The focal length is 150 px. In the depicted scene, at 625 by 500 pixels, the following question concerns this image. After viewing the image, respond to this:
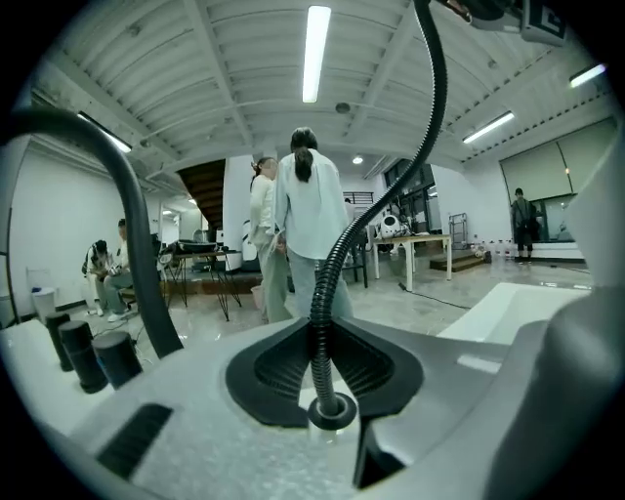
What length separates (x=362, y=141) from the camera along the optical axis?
8.160ft

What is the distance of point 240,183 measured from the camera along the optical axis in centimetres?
256.9

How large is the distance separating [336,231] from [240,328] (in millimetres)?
1259

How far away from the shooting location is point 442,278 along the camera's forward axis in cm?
202.9

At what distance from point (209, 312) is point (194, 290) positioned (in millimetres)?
988

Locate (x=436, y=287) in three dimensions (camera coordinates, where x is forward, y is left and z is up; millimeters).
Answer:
(1739, -1718, -574)

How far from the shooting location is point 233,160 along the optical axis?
2.437 metres

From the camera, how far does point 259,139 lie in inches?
89.66

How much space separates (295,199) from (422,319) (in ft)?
4.789

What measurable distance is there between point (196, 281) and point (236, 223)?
4.161 feet

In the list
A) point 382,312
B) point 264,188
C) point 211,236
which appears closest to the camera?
point 264,188

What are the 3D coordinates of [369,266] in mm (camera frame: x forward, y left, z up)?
(2832, -1063, -367)

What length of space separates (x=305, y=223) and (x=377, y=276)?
2320 millimetres

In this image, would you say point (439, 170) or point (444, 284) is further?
point (439, 170)

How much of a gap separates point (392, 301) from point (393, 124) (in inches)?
120.03

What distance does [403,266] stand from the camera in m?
2.819

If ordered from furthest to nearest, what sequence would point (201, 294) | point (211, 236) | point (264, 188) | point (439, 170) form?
1. point (439, 170)
2. point (211, 236)
3. point (201, 294)
4. point (264, 188)

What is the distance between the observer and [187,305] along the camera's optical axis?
1.636 m

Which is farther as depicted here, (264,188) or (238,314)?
(238,314)

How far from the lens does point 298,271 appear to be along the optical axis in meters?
0.888

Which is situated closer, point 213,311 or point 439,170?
point 213,311

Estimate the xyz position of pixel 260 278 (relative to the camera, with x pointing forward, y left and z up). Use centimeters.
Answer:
(226.2, 90.3, -50.1)

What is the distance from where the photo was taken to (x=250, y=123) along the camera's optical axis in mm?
1912
